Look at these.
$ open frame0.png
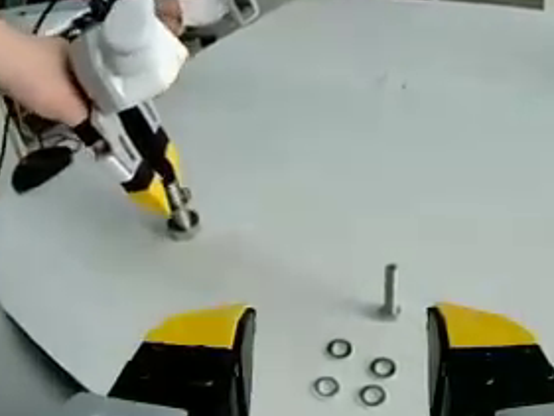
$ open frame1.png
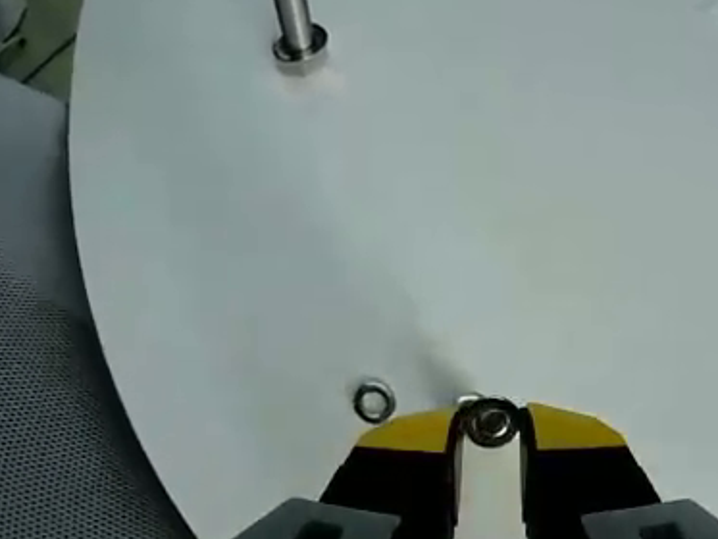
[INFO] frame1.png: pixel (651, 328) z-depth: 17 cm.
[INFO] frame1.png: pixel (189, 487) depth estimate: 18 cm.
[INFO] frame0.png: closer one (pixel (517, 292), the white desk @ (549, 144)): Pixel (517, 292).
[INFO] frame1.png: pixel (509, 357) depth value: 18 cm.
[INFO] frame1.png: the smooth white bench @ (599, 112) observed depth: 21 cm.
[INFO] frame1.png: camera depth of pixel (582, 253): 19 cm.
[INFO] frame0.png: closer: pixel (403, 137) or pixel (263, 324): Pixel (263, 324).
